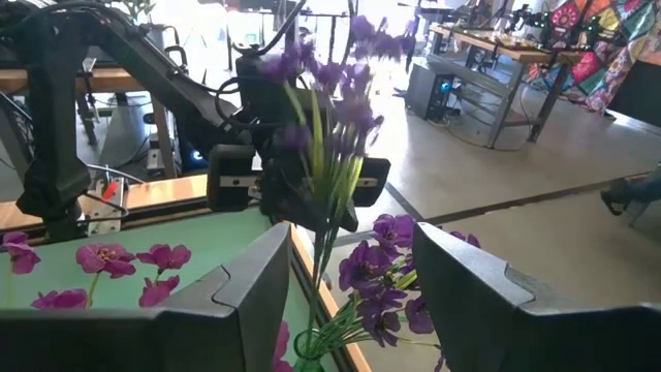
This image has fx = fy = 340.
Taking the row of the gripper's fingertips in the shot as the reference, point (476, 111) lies above it.
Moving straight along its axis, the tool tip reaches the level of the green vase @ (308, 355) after 17.2 cm.
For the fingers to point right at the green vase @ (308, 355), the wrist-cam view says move down.
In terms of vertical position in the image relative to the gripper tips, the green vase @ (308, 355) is further down.
